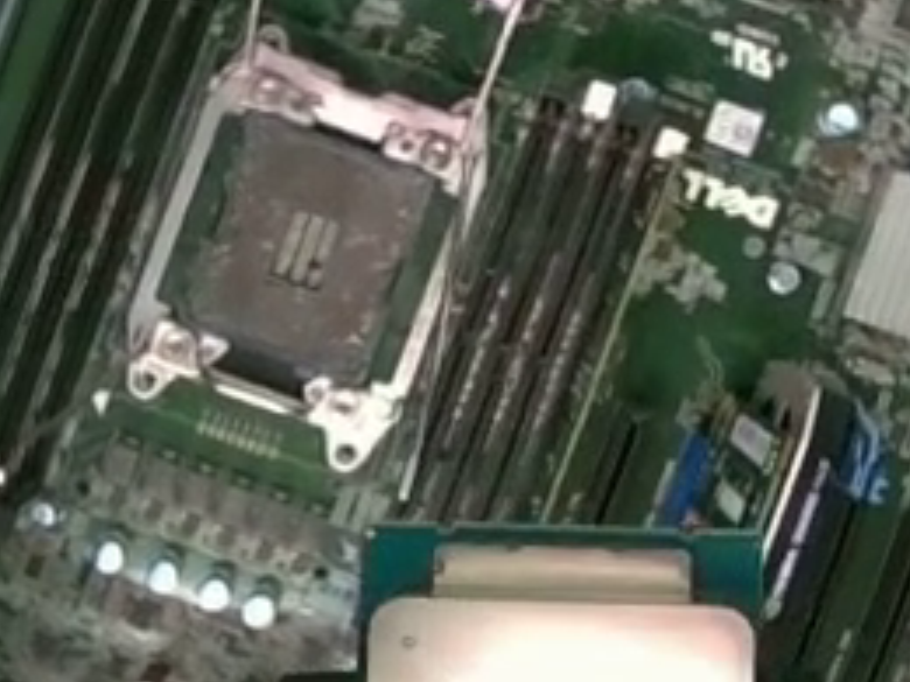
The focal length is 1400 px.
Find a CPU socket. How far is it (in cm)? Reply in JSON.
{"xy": [292, 288], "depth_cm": 36.1}
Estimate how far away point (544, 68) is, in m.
0.366
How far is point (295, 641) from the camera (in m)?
0.363
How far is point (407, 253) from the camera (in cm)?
36.2
